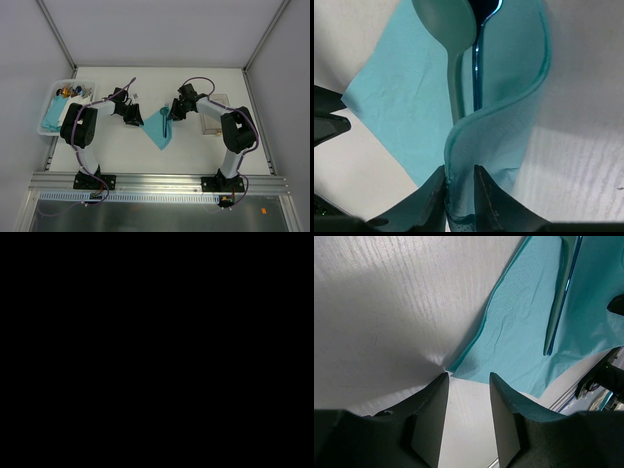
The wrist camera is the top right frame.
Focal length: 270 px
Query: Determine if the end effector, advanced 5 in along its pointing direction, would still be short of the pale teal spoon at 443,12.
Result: No
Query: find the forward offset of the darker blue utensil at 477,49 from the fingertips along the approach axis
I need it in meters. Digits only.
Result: 0.054
